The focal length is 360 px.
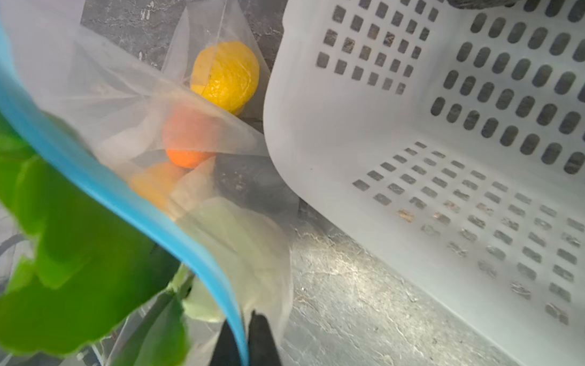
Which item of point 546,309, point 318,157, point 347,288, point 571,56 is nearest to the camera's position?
point 546,309

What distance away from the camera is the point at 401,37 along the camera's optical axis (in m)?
0.199

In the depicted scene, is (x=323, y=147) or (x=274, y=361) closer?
(x=274, y=361)

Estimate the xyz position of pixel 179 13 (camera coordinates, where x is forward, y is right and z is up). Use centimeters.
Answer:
(34.7, -11.8, 16.6)

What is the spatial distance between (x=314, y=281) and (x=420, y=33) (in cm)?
17.9

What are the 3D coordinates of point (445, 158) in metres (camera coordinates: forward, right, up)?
(0.212, 0.082, 0.014)

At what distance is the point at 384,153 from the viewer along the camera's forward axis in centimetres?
19.4

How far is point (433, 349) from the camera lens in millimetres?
250

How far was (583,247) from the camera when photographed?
0.176m

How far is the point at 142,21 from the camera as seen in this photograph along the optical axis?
38.1 centimetres

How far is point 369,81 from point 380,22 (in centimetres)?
2.9

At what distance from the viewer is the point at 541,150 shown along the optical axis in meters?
0.207

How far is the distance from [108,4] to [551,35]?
1.502 ft

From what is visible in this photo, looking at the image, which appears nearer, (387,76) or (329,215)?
(329,215)

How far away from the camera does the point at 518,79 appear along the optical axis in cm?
20.8

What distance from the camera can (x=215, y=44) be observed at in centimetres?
31.7

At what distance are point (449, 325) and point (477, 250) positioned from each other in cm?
11.0

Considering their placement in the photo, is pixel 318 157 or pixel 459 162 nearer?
pixel 318 157

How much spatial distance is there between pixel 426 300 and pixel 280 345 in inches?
4.97

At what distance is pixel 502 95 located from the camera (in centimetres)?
21.3

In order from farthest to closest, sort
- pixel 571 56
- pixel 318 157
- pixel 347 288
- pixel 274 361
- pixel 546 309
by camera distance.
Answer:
pixel 347 288, pixel 571 56, pixel 318 157, pixel 546 309, pixel 274 361

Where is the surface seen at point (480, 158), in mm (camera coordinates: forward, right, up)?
(218, 103, 15)

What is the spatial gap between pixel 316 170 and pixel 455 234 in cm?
5.8
